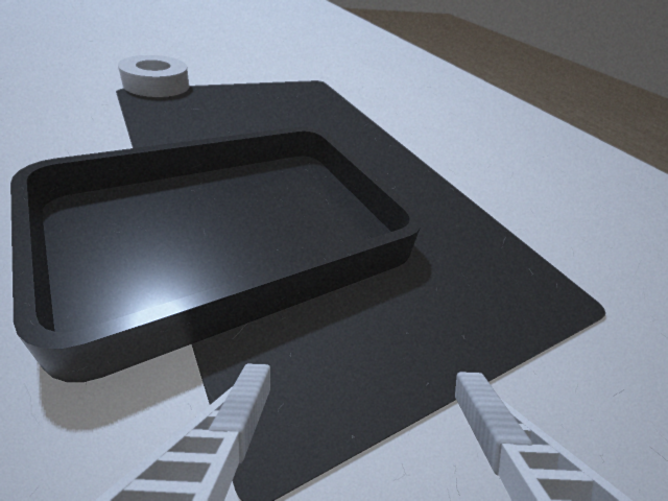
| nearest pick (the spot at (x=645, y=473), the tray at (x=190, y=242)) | the spot at (x=645, y=473) |
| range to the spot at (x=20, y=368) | 15.5 cm |
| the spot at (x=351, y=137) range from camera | 35.3 cm |
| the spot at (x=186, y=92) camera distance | 37.8 cm |
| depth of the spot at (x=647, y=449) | 16.6 cm |
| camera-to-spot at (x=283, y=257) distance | 21.7 cm |
